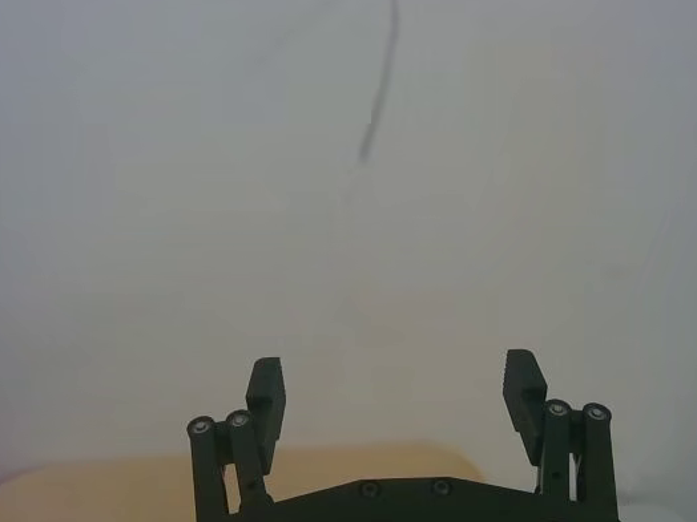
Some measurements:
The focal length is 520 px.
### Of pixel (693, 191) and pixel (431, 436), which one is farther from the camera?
pixel (431, 436)

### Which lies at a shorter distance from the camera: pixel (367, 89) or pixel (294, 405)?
pixel (367, 89)

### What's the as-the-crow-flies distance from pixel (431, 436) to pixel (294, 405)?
113 mm

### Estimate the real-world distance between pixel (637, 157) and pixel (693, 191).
59 mm

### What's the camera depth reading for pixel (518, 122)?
308 mm

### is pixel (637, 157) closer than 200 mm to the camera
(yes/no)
no

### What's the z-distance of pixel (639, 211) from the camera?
349 mm

